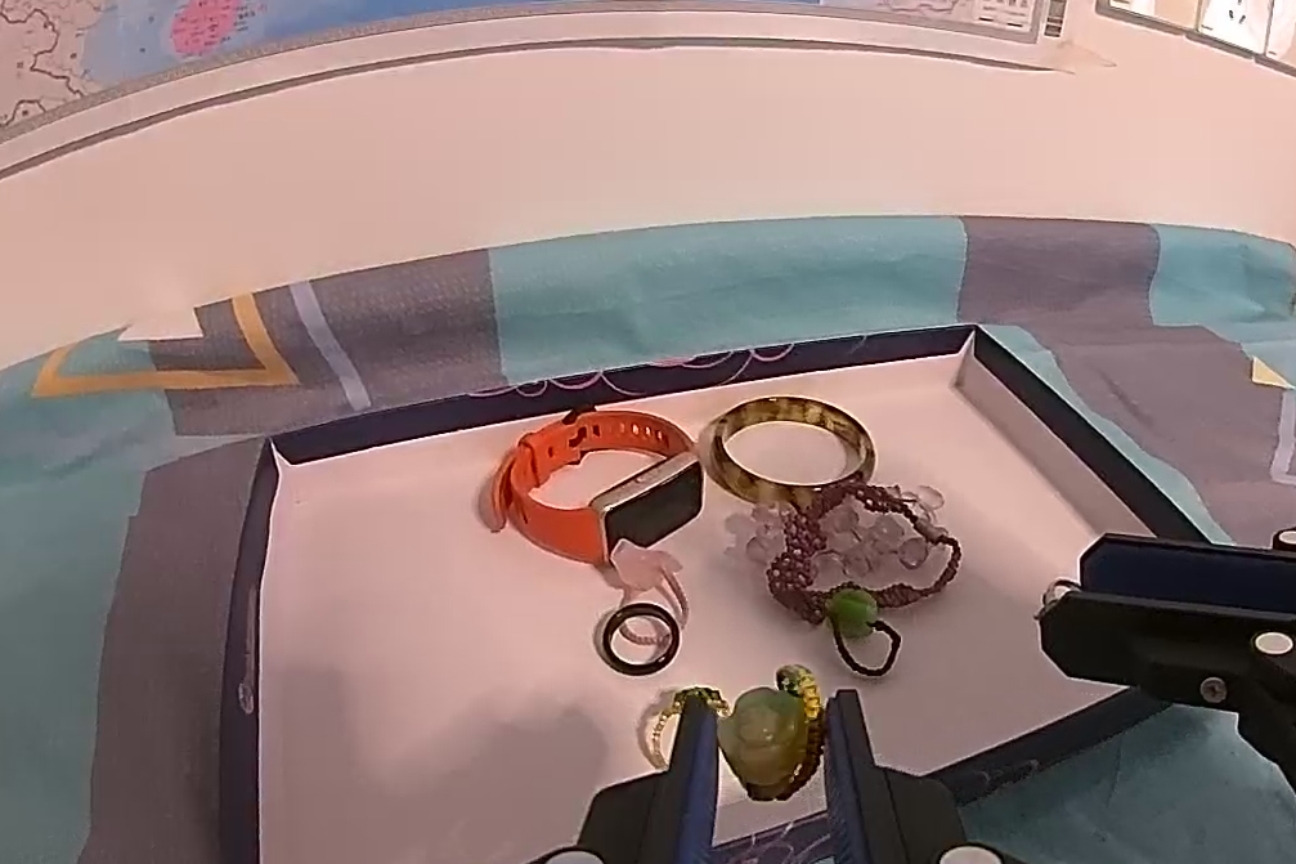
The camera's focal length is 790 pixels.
Prompt: The orange watch seen at (662, 496) width in m? Roughly is fine. Answer in JSON.
Response: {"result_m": 0.07}

Prompt: What is the distance between the camera and the orange watch seen at (662, 496) in m? Roughly is fine. Answer in JSON.
Response: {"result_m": 0.25}

